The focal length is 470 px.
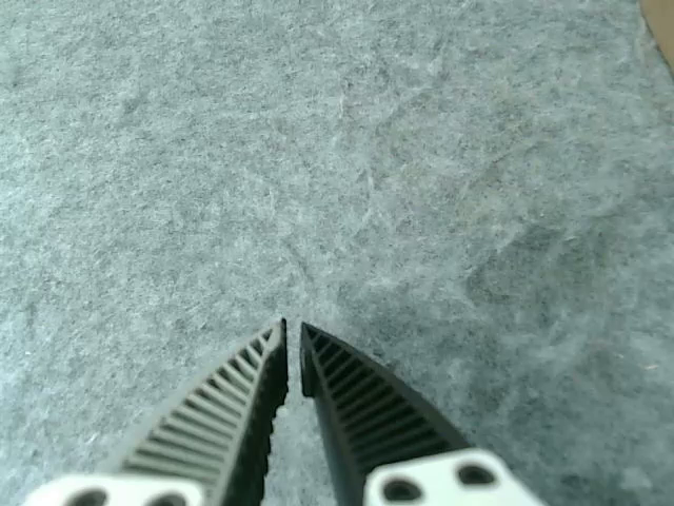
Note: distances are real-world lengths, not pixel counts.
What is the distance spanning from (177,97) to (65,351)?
108 mm

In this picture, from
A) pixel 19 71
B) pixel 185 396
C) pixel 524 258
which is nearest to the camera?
pixel 185 396

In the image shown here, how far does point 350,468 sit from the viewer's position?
8.3 centimetres

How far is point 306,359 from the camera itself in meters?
0.119

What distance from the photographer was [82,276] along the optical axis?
178 millimetres

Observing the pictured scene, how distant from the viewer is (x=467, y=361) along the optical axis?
147 millimetres

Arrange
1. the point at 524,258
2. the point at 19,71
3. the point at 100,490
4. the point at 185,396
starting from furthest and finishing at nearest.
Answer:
1. the point at 19,71
2. the point at 524,258
3. the point at 185,396
4. the point at 100,490

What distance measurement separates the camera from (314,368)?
114 millimetres

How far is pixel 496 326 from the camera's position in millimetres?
148

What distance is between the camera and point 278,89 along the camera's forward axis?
192mm

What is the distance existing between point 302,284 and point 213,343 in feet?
0.119

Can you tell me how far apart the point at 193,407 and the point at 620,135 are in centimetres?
16.0

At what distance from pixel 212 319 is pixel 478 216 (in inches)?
3.85

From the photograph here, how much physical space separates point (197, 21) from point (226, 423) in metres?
0.184

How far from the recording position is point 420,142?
17.4cm

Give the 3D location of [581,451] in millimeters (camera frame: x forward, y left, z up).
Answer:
(134, -69, -55)

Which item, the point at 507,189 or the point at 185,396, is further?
the point at 507,189

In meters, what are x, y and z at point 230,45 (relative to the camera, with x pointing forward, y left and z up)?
(0.203, 0.045, 0.090)

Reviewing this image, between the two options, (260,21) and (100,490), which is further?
(260,21)

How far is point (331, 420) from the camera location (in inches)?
3.74

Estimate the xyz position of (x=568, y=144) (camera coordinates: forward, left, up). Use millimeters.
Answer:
(165, -80, 39)

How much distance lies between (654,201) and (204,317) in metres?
0.154
